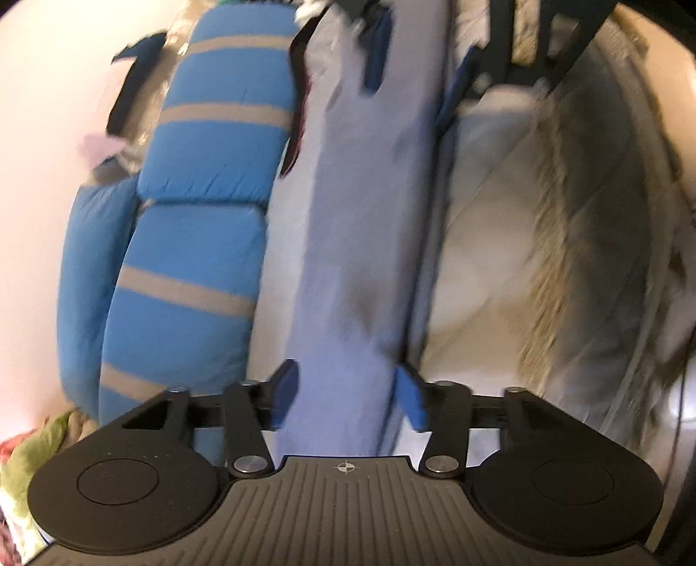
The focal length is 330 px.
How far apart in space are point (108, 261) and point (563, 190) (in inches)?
32.20

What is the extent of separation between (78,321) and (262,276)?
0.509 m

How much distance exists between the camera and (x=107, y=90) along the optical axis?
21.12 inches

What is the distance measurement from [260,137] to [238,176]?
0.310 ft

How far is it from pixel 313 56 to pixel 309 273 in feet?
1.761

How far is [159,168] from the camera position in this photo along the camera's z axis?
576mm

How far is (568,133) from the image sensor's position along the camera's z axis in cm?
11.1

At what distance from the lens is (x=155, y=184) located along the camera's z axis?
0.583m

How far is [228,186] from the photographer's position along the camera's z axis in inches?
23.47

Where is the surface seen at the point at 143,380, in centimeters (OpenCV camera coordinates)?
(-38.8, 16.5, 52.8)

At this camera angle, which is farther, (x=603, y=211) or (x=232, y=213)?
(x=232, y=213)

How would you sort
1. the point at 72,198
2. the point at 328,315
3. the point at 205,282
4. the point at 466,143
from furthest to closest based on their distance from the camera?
the point at 72,198, the point at 205,282, the point at 328,315, the point at 466,143

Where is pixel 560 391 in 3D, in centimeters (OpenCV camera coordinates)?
(9.2, 4.1, 11.1)

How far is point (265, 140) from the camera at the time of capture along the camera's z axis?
1.947 feet

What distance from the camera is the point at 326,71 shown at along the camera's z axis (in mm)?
473

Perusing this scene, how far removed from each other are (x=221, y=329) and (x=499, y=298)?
1.745ft

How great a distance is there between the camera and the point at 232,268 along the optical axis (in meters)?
0.581

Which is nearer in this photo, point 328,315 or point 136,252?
point 328,315

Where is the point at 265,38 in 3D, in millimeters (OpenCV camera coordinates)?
(-185, -606, 572)

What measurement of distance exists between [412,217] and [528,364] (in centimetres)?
9.5

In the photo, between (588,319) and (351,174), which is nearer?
(588,319)

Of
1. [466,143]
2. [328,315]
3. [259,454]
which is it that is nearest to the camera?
[259,454]

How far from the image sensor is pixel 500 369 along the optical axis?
129 millimetres
